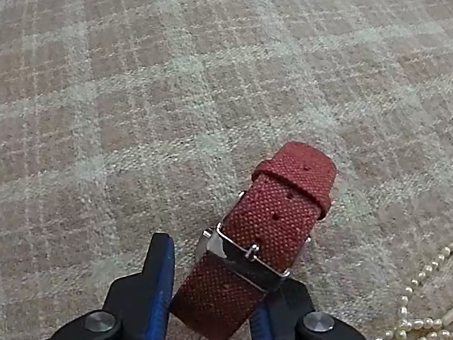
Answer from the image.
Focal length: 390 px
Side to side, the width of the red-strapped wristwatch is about 0.8 inches.
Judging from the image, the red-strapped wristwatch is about 2.3 inches long.
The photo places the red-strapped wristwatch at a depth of 3.4 inches.
